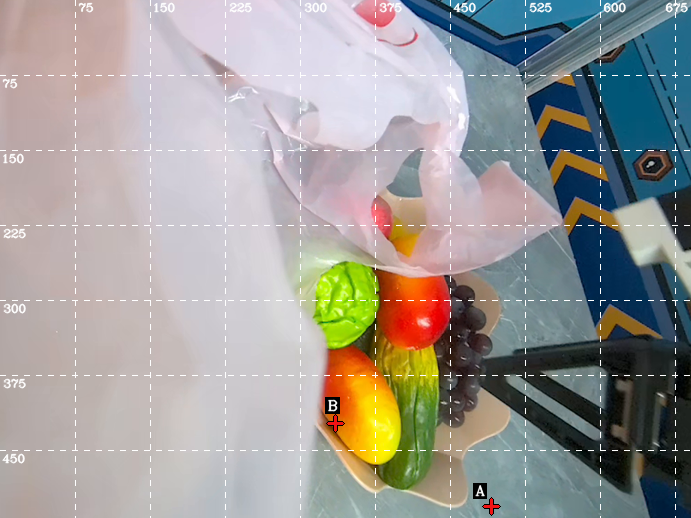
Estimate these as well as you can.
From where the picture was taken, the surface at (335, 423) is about 34.0cm away.
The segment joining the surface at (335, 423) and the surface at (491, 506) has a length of 26.2cm.
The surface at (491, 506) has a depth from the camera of 52.5cm.
